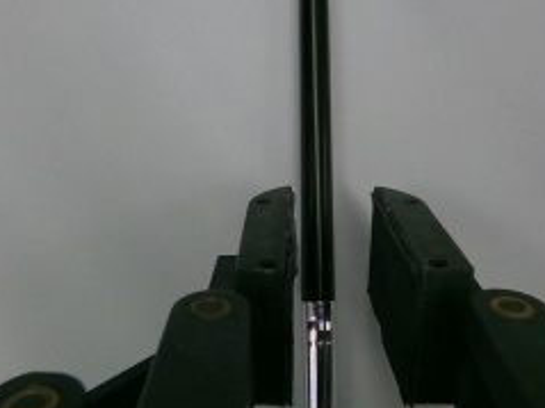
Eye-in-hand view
Prompt: How far off is the spot at pixel column 436, row 33 from the spot at pixel column 108, row 135 in cm? Tell me briefly.
Response: Just about 8.8 cm.

Prompt: From this vantage point, how far off is the spot at pixel column 5, row 149 in cm? Tell me briefly.
Response: Around 12.5 cm.

Prompt: what's the real distance the spot at pixel column 121, row 19 to the spot at pixel column 5, row 149
[cm] Tell me briefly.
Response: They're about 4.4 cm apart.

Prompt: Guess how far the spot at pixel column 121, row 19 is from the lens. [cm] Tell me briefly.
Response: I'd estimate 12.9 cm.

Prompt: From the camera, how far is the spot at pixel column 112, row 370 in cm? Tell me briefly.
Response: 11.6 cm from the camera.

Prompt: In three-dimensional space, how far apart are the spot at pixel column 112, row 370 and the spot at pixel column 381, row 87 in cm? Tell me briefly.
Response: I get 9.4 cm.

Prompt: Find the depth of the spot at pixel column 381, row 87. [cm] Tell me briefly.
Response: About 12.5 cm from the camera.

